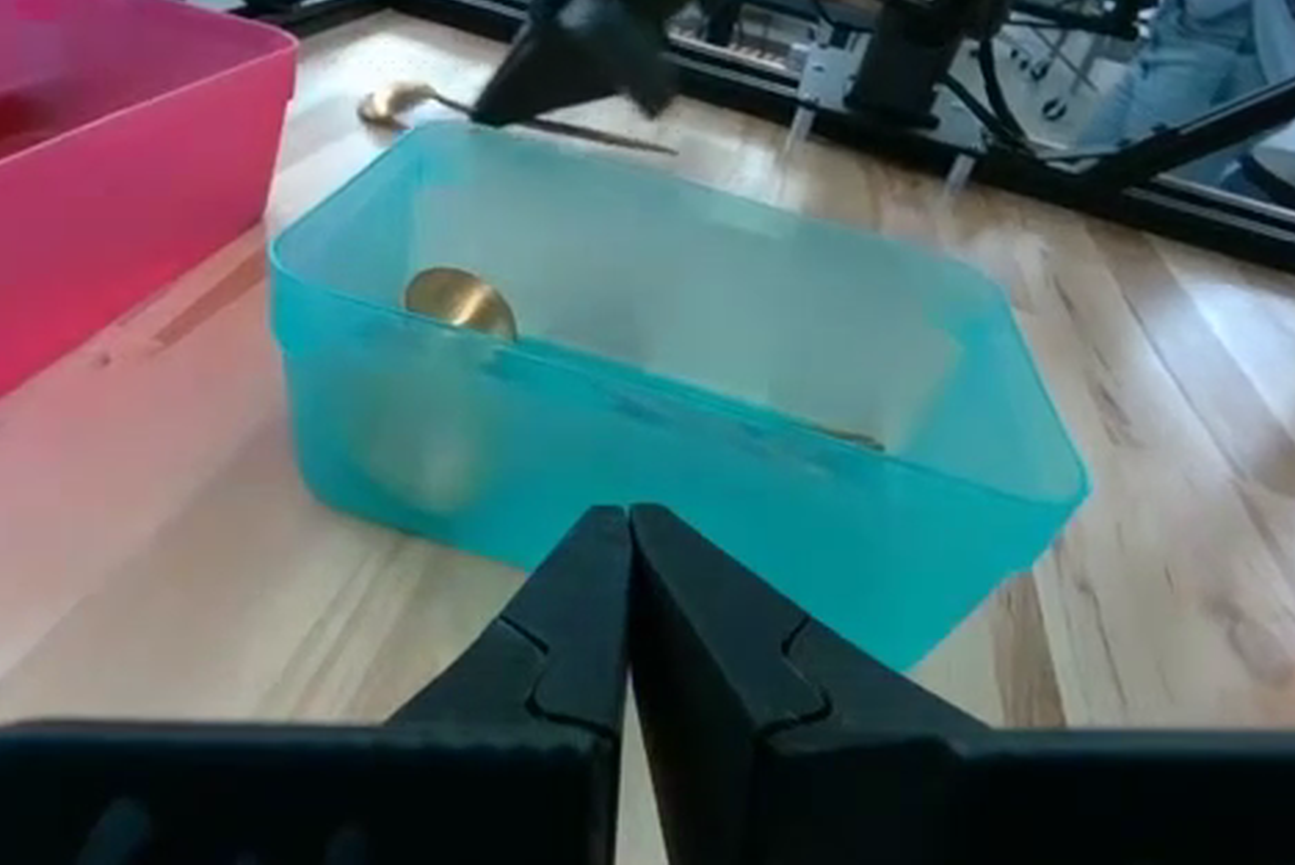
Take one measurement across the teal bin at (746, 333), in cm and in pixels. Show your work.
Real span ≈ 16.9 cm
Opposite edges: (274, 277), (1073, 508)
Apparent span = √((1073 − 274)² + (508 − 277)²) = 832 px
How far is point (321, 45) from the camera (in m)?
0.56
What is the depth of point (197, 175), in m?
0.29
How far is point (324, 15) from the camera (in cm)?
57.8
